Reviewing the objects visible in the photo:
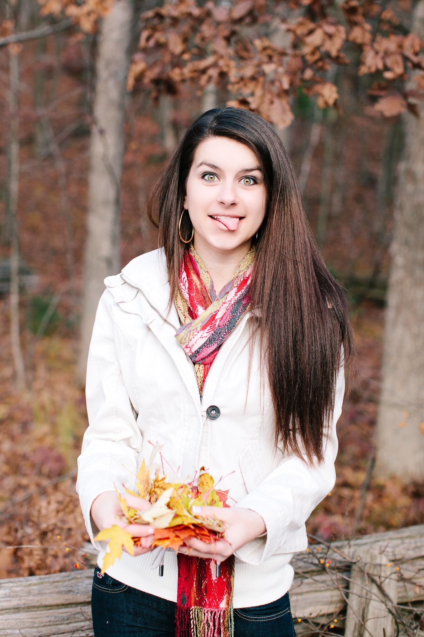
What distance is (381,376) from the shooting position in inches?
174

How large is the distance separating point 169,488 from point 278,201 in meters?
1.05

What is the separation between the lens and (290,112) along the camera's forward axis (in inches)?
102

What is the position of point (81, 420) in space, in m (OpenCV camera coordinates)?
(-1.45, 1.13, 5.32)

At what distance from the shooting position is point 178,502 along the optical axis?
129cm

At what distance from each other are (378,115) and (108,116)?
2903 mm

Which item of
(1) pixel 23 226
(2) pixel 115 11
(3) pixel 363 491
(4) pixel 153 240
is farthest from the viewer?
(1) pixel 23 226

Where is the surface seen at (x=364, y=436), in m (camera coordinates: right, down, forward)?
(1.69, 1.31, 5.32)

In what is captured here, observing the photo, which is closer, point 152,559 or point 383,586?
point 152,559

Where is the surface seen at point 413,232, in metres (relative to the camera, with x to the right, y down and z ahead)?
(1.70, -0.72, 4.04)

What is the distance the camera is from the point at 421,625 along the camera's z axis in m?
2.20

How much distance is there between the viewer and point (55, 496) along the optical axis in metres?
3.15

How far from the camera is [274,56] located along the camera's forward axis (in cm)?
280

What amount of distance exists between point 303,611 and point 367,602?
1.01 feet

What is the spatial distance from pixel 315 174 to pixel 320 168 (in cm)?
68

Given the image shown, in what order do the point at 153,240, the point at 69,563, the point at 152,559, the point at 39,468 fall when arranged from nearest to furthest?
the point at 152,559 → the point at 153,240 → the point at 69,563 → the point at 39,468

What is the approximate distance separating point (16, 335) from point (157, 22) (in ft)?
12.9

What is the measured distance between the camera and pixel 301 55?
9.33ft

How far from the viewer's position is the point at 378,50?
273cm

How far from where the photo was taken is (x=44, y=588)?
218 cm

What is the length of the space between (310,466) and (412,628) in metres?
1.31

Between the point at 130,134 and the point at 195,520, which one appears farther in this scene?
the point at 130,134
